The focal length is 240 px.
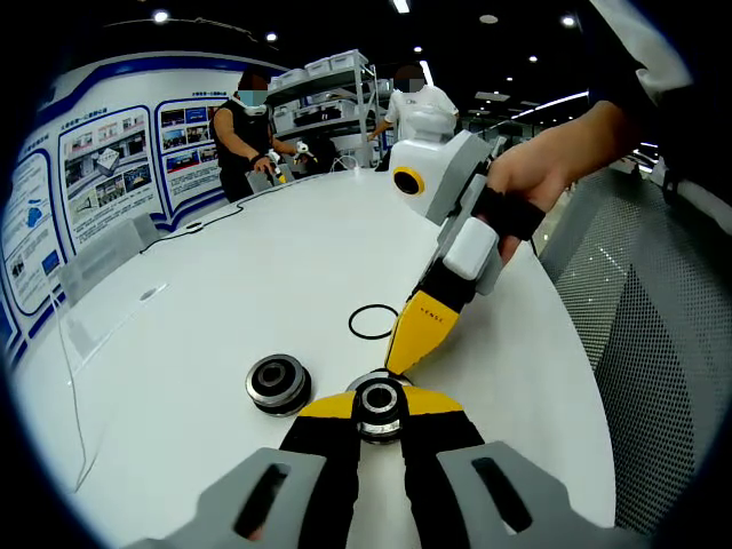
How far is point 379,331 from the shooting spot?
19.4 centimetres

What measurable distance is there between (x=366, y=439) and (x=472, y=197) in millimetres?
151

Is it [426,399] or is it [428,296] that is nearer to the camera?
[426,399]

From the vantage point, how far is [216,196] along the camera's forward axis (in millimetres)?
1933

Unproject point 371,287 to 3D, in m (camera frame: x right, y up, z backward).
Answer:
(-0.003, -0.007, -0.251)

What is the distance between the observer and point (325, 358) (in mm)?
173

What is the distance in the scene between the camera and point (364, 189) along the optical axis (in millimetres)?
747

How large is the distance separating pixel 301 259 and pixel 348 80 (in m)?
2.56

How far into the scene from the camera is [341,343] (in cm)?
18.5

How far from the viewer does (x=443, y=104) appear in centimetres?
151.8

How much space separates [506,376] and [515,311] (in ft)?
0.25

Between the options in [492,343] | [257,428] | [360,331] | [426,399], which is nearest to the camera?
[426,399]

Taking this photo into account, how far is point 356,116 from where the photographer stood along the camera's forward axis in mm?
1836

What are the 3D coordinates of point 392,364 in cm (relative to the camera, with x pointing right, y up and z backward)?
(1.1, -4.9, -13.5)

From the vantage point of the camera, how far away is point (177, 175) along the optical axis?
144.7cm

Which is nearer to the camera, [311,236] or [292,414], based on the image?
[292,414]

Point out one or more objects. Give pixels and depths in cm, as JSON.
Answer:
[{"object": "metal wheel", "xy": [378, 406], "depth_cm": 11.6}]

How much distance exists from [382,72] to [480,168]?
4.35 meters
